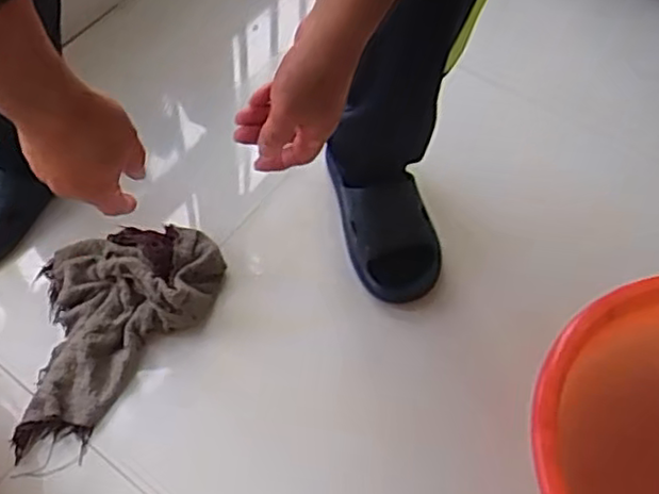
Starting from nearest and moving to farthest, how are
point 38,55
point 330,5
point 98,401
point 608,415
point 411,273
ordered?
point 38,55
point 330,5
point 98,401
point 411,273
point 608,415

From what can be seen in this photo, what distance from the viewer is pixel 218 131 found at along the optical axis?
6.758ft

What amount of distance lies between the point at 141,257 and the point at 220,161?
3.927 feet

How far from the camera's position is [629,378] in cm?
126.0

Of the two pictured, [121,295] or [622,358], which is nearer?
[121,295]

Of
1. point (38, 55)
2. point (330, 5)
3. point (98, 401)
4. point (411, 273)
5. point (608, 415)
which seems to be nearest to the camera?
point (38, 55)

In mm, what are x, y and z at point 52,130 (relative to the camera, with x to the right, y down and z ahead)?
(-190, -80, 468)

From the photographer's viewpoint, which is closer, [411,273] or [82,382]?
[82,382]

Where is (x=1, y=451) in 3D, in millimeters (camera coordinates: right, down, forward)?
(-371, 233, 778)

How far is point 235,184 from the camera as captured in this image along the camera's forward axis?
2032 mm

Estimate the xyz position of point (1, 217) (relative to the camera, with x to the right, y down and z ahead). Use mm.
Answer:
(-429, -38, 888)

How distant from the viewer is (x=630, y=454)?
118.0 centimetres

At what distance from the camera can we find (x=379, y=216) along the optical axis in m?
0.94

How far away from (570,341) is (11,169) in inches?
27.79

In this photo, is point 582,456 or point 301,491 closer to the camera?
point 301,491

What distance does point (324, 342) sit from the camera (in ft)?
3.03

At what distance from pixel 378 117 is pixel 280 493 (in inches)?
19.31

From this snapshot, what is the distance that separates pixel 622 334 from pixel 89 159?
1.11 m

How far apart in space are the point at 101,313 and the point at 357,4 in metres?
0.51

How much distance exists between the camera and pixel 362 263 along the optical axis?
3.079ft

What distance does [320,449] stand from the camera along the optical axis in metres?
0.87

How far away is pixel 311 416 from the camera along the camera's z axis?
0.89 meters

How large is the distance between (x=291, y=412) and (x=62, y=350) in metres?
0.29
